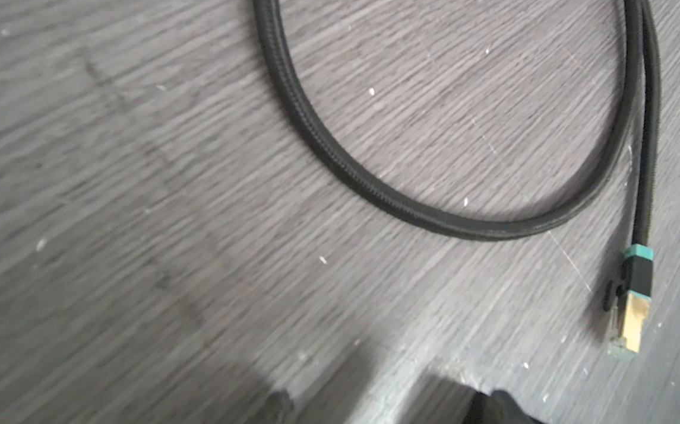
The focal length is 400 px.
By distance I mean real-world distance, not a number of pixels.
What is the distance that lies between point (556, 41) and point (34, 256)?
0.186m

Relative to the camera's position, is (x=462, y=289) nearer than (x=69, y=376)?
No

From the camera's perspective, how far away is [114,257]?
9.4cm

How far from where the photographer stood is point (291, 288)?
0.107m

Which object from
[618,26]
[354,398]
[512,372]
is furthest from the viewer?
[618,26]

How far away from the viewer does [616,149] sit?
158mm

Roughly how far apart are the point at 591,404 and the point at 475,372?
59mm

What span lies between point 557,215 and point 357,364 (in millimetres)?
88

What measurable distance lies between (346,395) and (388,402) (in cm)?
1.3

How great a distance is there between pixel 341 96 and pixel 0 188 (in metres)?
0.079

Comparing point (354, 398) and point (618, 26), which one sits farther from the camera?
point (618, 26)

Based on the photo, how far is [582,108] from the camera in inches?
6.32

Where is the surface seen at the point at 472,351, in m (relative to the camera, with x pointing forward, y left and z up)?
(0.127, -0.044, -0.042)

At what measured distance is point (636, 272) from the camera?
148 mm

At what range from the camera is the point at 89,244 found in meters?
0.092

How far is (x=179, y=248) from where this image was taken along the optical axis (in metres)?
0.098

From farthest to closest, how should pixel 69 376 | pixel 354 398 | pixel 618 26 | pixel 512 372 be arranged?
pixel 618 26 → pixel 512 372 → pixel 354 398 → pixel 69 376

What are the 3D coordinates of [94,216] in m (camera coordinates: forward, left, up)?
(0.093, 0.052, -0.001)

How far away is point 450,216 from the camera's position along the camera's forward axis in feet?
0.400

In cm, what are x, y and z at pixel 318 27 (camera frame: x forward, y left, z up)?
(11.6, 0.6, 5.1)

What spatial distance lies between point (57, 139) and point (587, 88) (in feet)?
0.614

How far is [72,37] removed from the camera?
0.308ft

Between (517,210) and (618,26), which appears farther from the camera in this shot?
(618,26)
